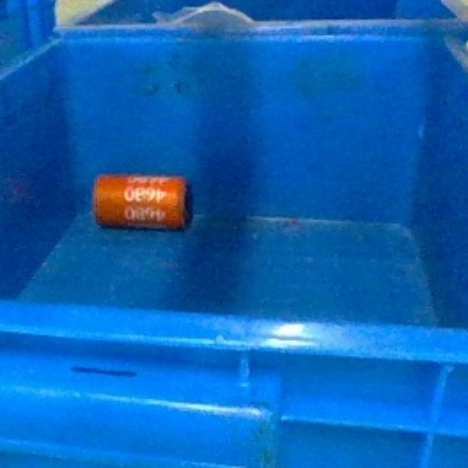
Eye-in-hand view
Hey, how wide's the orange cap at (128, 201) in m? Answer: 0.044
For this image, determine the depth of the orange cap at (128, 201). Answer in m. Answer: 0.604
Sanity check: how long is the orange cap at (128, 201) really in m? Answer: 0.083
